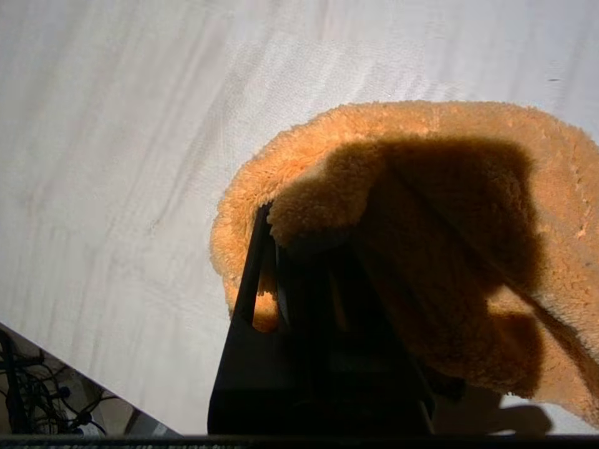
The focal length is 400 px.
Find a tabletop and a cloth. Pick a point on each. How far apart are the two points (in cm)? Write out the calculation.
Tabletop: at (53, 155), depth ≈ 21.8 cm
Cloth: at (552, 188), depth ≈ 13.1 cm
Difference in the image plane ≈ 21.1 cm
Depth difference = 21.8 - 13.1 = 8.7 cm
Distance = √(difference in the image plane² + depth difference²) = √(21.1² + 8.7²) = 22.8 cm
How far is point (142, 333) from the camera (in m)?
0.209
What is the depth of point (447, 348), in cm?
14.0
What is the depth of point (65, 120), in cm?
21.5
